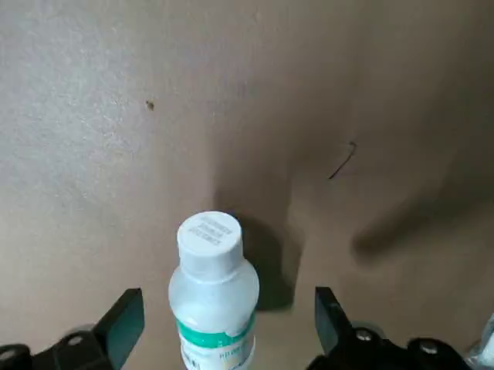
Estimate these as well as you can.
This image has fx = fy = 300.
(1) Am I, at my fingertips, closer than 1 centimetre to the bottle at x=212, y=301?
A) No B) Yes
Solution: A) No
